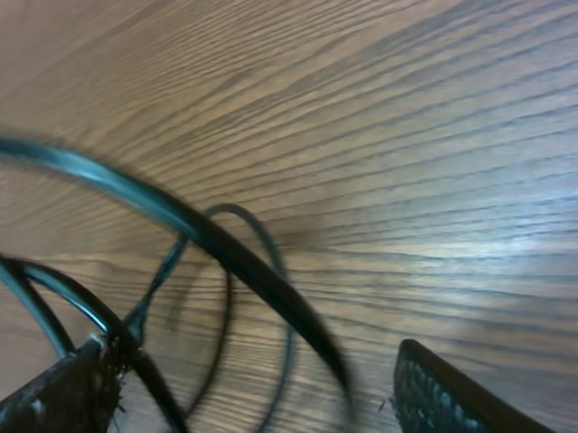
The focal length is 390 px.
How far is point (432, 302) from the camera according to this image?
7.27 inches

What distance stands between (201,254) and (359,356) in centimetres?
12.3

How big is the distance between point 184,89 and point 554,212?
244 mm

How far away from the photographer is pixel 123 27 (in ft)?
1.133

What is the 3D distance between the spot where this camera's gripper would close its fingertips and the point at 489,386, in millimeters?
123

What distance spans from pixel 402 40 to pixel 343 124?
2.04 inches

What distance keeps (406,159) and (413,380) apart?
0.438ft

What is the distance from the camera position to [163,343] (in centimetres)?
27.1

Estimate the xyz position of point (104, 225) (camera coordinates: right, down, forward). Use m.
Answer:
(-0.158, 0.008, 0.324)

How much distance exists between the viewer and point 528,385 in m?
0.163

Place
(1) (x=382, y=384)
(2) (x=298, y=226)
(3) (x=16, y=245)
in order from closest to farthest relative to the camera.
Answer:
(1) (x=382, y=384)
(2) (x=298, y=226)
(3) (x=16, y=245)

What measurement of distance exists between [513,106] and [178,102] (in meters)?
0.219

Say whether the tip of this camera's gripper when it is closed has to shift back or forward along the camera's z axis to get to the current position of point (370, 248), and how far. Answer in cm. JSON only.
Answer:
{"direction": "forward", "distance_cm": 10.8}

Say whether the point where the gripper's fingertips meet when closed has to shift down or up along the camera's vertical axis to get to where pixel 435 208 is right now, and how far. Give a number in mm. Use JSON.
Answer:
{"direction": "up", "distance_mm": 38}

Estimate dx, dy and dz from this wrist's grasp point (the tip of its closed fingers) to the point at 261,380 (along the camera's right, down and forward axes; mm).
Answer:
(-10, 61, 132)

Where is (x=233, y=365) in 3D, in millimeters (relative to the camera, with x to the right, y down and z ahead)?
(-35, 91, 238)

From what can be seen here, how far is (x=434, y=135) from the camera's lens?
7.61 inches

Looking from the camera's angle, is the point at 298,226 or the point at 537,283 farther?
the point at 298,226

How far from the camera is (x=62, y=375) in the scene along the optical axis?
6.9 centimetres

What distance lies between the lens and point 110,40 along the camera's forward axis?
1.160 ft

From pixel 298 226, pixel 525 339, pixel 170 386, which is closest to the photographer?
pixel 525 339

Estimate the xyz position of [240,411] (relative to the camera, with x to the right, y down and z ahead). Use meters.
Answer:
(-0.029, 0.117, 0.231)

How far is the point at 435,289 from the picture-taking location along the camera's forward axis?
0.606ft

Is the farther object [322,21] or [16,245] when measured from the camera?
[16,245]

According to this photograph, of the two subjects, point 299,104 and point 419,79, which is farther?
point 299,104

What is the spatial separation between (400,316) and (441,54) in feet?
0.426

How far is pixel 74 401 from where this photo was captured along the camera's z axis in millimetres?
67
